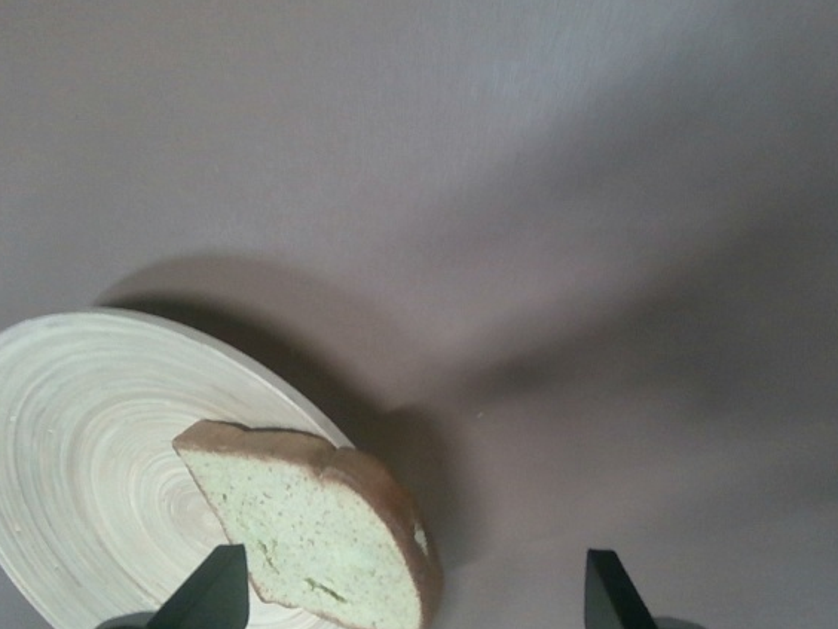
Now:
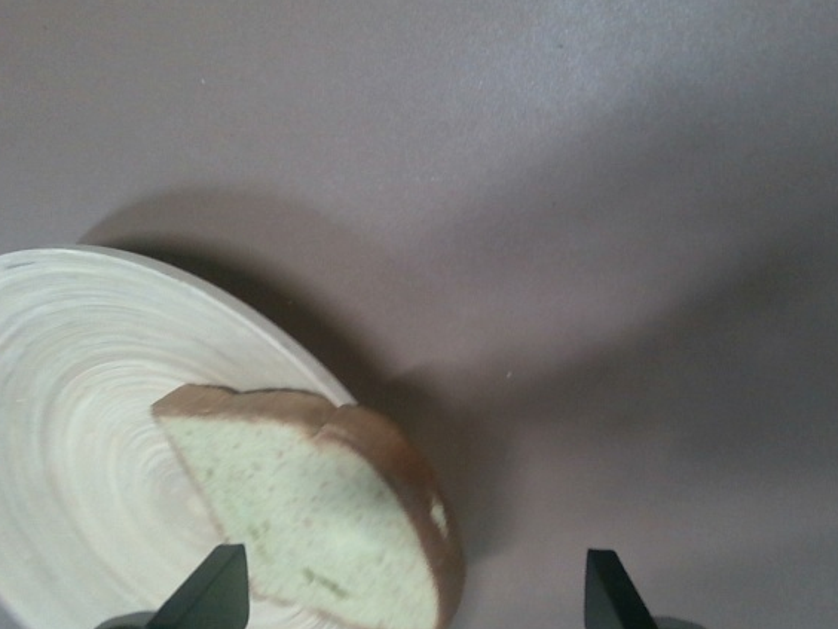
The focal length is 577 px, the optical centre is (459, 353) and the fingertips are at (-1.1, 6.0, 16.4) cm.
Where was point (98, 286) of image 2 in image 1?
[125, 342]
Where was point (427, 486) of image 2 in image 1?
[411, 516]
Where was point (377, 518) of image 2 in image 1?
[370, 541]
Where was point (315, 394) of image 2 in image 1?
[317, 436]
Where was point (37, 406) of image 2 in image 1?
[66, 436]
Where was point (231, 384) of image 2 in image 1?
[242, 421]
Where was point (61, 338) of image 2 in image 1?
[90, 380]
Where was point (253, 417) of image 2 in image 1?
[265, 456]
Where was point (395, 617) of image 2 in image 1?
[386, 619]
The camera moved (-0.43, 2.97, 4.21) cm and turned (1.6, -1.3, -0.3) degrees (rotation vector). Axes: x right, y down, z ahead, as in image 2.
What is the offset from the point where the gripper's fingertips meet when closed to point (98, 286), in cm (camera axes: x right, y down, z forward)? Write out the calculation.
Same point in image 1: (125, 342)
Lens distortion: small
Without the rotation = (125, 342) rotated by (-1.6, 1.3, 0.3) degrees = (142, 356)
Parallax in y = 356 - 286 = 70 px
Pixels from centre = 356 - 353 = 3 px
Depth = (focal length * move down - pixels from centre * move ahead) / parallax = (577 * 2.97 - 3 * 4.21) / 70 = (1713.69 - 12.63) / 70 = 1701.06 / 70 = 24.3 cm
Right of the camera ≈ -15.4 cm
Down from the camera ≈ -2.9 cm
From the fingertips = (right, down, depth) - fingertips = (-15.4, -2.9, 24.3) - (-1.1, 6.0, 16.4) = (-14.3, -8.9, 7.9) cm
Is that point where the fingertips would close? no
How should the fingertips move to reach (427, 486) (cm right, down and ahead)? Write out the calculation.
Same point in image 1: (411, 516)
Lens distortion: small
Without the rotation = (411, 516) rotated by (-1.6, 1.3, 0.3) degrees = (423, 533)
Parallax in y = 533 - 486 = 47 px
Pixels from centre = 533 - 353 = 180 px
Depth = (focal length * move down - pixels from centre * move ahead) / parallax = (577 * 2.97 - 180 * 4.21) / 47 = (1713.69 - 757.8) / 47 = 955.89 / 47 = 20.3 cm
Right of the camera = (x - centre x) * depth / focal length = (427 - 459) * 20.3 / 577 = -1.1 cm
Down from the camera = (y - centre y) * depth / focal length = (486 - 353) * 20.3 / 577 = 4.7 cm
From the fingertips = (right, down, depth) - fingertips = (-1.1, 4.7, 20.3) - (-1.1, 6.0, 16.4) = (0.0, -1.3, 3.9) cm
Is that point where the fingertips would close? no
